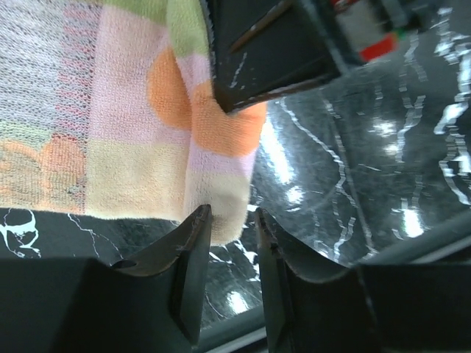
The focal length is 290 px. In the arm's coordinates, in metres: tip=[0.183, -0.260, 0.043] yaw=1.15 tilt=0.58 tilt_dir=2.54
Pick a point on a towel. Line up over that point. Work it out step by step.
Towel: pixel (132, 132)
Spot straight below the gripper: (231, 210)
Offset right in the image ~ -0.050 m
Offset up in the image ~ 0.041 m
Image right, in the arm's axes = (cos(yaw), sin(yaw)) = (cos(1.15), sin(1.15)) = (0.408, 0.913)
Image up, in the arm's axes = (-sin(yaw), cos(yaw)) = (-0.913, 0.408)
Move = offset right * image right + offset up * image up = -0.050 * (0.408, 0.913) + 0.041 * (-0.913, 0.408) = (-0.058, -0.029) m
New position = tip + move = (0.183, -0.260) + (-0.058, -0.029) = (0.125, -0.289) m
Distance to move = sqrt((-0.058)**2 + (-0.029)**2) = 0.065 m
Lined up to begin with (within 0.02 m)? 0.065 >= 0.02, so no
